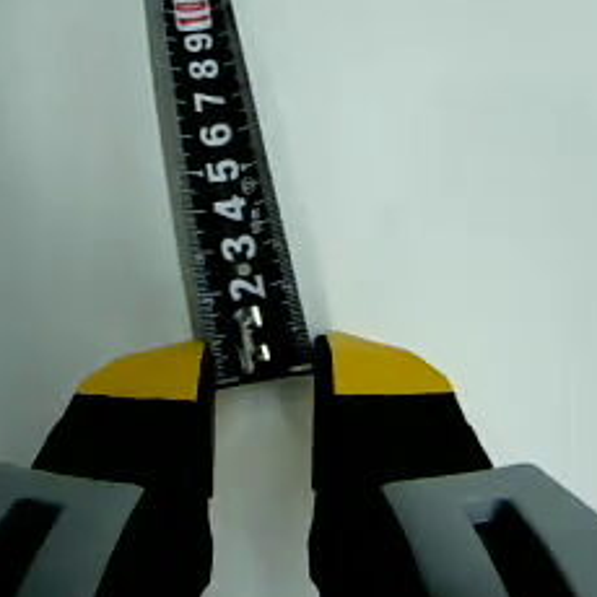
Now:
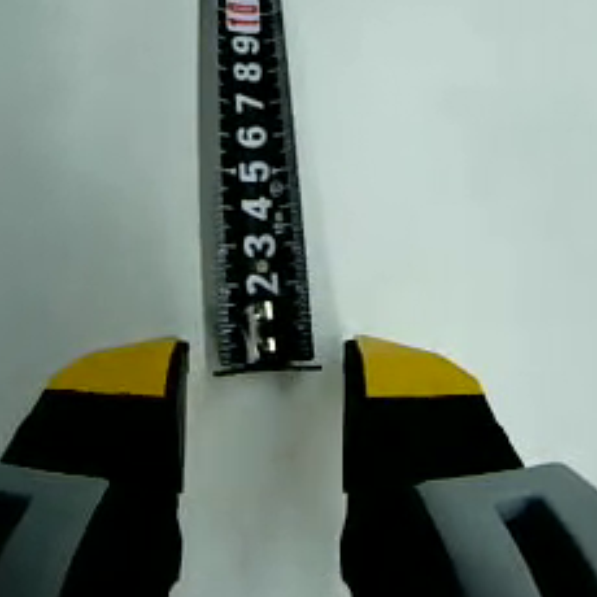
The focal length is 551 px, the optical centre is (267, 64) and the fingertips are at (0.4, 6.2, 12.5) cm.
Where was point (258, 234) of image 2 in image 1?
[235, 236]
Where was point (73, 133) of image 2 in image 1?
[40, 161]
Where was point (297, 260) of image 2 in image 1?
[280, 258]
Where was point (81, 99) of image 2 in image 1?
[44, 127]
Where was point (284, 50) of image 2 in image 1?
[239, 43]
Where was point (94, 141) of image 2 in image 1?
[61, 166]
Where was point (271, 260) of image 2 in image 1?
[252, 262]
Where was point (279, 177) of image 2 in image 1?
[249, 173]
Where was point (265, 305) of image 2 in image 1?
[252, 311]
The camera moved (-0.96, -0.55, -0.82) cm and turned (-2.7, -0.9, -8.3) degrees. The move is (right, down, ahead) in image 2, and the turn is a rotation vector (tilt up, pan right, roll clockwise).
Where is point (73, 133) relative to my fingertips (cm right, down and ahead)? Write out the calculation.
Same point in image 1: (40, 161)
Lens distortion: too large to triangulate
Estimated depth: about 15.8 cm
Right of the camera: about -5.8 cm
Down from the camera: about 2.1 cm
From the fingertips = (right, down, depth) - fingertips = (-5.8, 2.1, 15.8) - (0.4, 6.2, 12.5) = (-6.2, -4.1, 3.3) cm
Is that point where the fingertips would close? no
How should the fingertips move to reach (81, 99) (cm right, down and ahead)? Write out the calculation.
Same point in image 1: (44, 127)
Lens distortion: too large to triangulate
Estimated depth: about 16.3 cm
Right of the camera: about -5.7 cm
Down from the camera: about 1.1 cm
From the fingertips = (right, down, depth) - fingertips = (-5.7, 1.1, 16.3) - (0.4, 6.2, 12.5) = (-6.1, -5.1, 3.8) cm
Is that point where the fingertips would close? no
